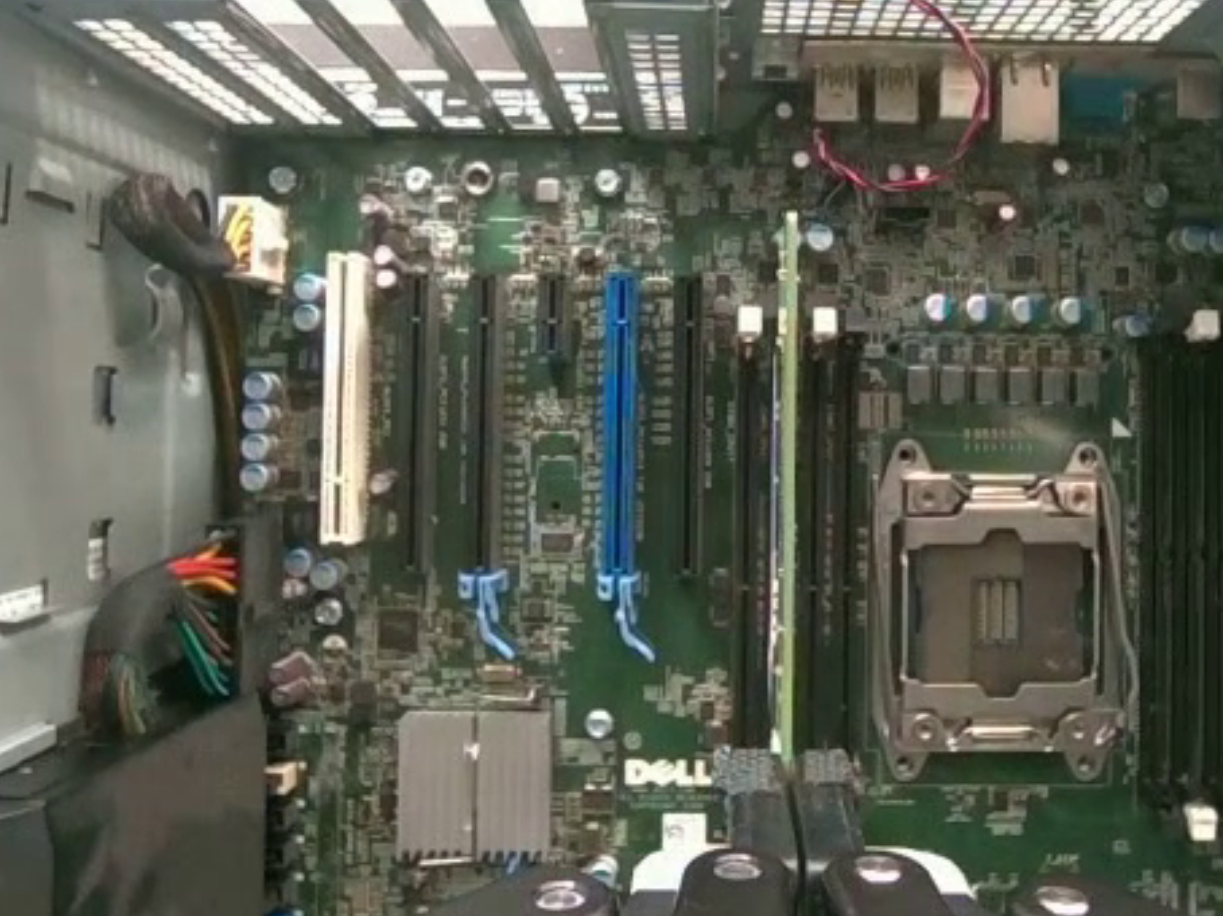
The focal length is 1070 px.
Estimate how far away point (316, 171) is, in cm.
32.7
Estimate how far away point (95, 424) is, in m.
0.260
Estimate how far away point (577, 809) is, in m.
0.321
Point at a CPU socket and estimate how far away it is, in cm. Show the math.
Location: (995, 656)
Edge pixels: (997, 749), (1001, 474)
Apparent size = sqrt((1001 - 997)**2 + (749 - 474)**2) = 275 px
Physical size ~ 8.3 cm
Distance = focal length * physical size / apparent size = 1070 * 8.3 / 275 = 32.3 cm
